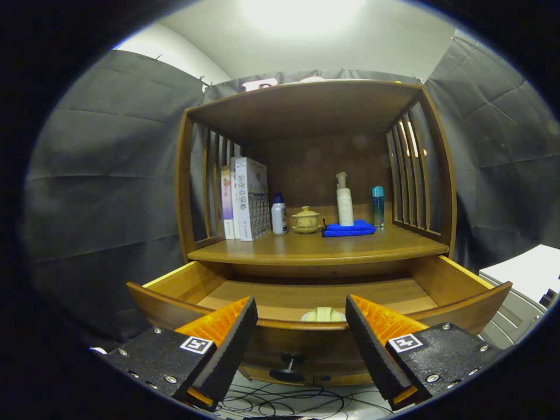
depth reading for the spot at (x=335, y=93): 33.3 cm
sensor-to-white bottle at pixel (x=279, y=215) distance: 56.0 cm
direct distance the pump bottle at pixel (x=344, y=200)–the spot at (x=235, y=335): 54.0 cm
